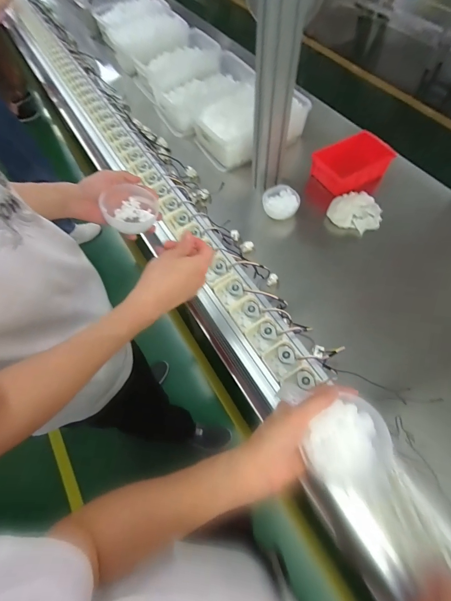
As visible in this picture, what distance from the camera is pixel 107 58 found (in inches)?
56.05

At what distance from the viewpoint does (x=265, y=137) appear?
74.7cm

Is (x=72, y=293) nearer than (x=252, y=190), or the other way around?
(x=72, y=293)

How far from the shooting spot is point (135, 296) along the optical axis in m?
0.344

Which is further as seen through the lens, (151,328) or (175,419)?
(151,328)

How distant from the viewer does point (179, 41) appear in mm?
1208

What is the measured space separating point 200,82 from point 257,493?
1261mm

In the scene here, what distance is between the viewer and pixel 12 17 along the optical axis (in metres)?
1.230

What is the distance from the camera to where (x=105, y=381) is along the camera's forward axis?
1.906 ft

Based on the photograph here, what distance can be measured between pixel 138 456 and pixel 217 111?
102.9cm

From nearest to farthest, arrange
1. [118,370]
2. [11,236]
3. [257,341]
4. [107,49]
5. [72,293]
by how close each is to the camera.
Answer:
[11,236] → [72,293] → [257,341] → [118,370] → [107,49]

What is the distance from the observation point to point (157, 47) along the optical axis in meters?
1.181

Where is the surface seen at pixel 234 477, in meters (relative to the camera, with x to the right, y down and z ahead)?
(0.009, 0.178, 0.303)

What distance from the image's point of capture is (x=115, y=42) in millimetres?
1203

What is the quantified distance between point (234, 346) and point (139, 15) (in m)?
1.545

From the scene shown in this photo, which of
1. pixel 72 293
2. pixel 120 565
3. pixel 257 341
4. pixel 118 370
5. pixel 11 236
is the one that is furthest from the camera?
pixel 118 370

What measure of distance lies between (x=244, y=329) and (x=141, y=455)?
1.723ft

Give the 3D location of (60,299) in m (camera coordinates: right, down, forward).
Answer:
(-0.227, -0.001, 0.413)

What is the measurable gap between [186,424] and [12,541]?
27.13 inches

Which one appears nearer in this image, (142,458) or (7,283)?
(7,283)

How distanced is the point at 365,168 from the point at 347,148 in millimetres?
77

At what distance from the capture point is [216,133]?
2.928 feet

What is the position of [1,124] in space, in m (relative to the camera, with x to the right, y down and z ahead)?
(-0.895, -0.704, 1.198)
